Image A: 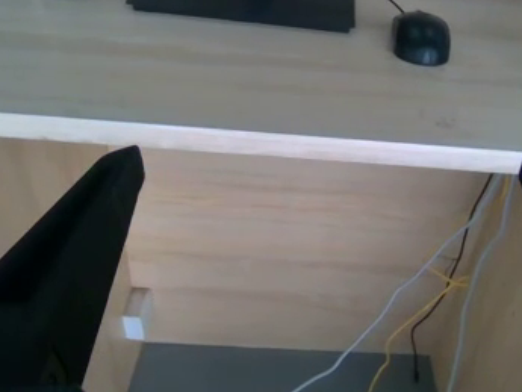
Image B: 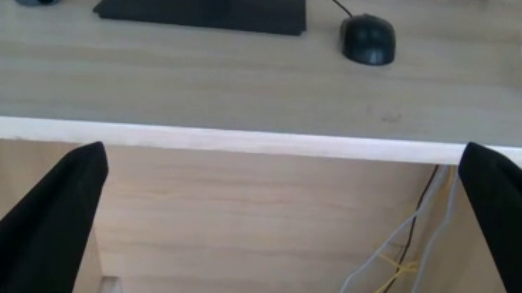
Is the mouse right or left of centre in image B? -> Right.
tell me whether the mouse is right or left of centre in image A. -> Right.
